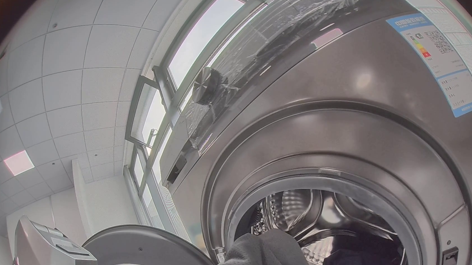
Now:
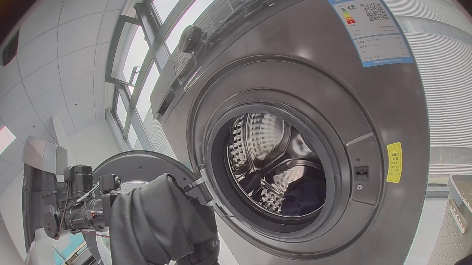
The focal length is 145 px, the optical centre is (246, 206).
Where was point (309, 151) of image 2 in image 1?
[342, 217]
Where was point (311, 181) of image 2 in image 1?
[353, 255]
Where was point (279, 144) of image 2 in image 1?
[308, 213]
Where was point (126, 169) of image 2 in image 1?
[123, 248]
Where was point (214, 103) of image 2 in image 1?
[240, 173]
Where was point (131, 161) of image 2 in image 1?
[130, 238]
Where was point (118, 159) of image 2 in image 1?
[114, 233]
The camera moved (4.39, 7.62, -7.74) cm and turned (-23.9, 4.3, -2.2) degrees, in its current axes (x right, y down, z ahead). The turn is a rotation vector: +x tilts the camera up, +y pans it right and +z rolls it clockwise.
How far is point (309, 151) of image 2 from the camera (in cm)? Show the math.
In image 1: (342, 217)
Lens distortion: too large to triangulate
Estimated depth: about 45.6 cm
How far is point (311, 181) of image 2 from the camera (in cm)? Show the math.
In image 1: (353, 255)
Lens distortion: too large to triangulate
Estimated depth: about 44.3 cm
